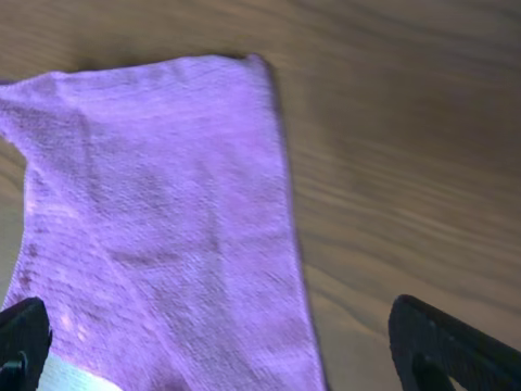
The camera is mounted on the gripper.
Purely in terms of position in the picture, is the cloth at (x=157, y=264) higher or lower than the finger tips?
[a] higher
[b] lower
[a]
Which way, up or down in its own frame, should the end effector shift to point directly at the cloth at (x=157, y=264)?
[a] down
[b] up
[a]
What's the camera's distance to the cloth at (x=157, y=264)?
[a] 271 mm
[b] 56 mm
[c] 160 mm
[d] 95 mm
[a]
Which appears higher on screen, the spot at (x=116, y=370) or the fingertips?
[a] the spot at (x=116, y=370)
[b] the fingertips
[b]
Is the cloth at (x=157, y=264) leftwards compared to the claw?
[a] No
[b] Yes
[b]
